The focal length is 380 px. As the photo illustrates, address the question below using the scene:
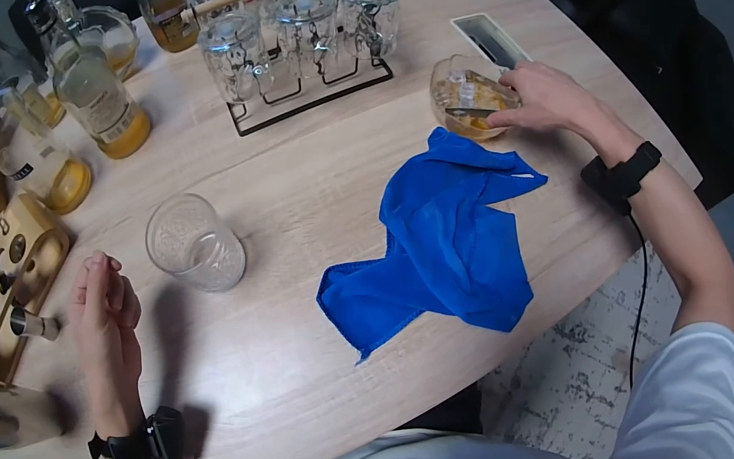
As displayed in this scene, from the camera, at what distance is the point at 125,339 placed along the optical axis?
0.278 meters

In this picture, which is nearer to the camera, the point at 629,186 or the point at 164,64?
the point at 629,186

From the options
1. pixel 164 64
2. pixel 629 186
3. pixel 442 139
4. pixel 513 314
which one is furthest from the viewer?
pixel 164 64

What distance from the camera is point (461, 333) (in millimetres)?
383

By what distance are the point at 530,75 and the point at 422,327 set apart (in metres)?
0.298

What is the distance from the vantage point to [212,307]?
0.386m

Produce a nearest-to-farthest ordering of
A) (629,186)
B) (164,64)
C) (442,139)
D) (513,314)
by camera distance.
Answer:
1. (629,186)
2. (513,314)
3. (442,139)
4. (164,64)

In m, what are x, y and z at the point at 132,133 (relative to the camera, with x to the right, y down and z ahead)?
(-0.324, -0.125, 0.429)

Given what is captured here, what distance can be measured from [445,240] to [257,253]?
20.5 centimetres

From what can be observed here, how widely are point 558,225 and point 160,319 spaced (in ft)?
1.624

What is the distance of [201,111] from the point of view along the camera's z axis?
0.481 meters

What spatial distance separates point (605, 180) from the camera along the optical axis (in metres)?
0.330

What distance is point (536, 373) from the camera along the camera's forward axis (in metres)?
1.110

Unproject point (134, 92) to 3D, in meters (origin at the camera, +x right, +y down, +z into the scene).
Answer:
(-0.383, -0.214, 0.496)

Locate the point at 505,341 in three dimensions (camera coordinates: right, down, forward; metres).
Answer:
(0.151, 0.124, 0.379)

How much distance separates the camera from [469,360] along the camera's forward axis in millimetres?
374

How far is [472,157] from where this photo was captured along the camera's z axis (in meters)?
0.415

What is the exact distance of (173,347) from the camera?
1.210 ft

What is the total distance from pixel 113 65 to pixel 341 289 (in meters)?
0.500

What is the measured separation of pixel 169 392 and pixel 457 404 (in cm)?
38.9

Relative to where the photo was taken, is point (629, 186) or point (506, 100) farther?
point (506, 100)

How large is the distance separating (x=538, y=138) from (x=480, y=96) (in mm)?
102

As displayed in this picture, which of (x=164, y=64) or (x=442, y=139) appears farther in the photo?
(x=164, y=64)
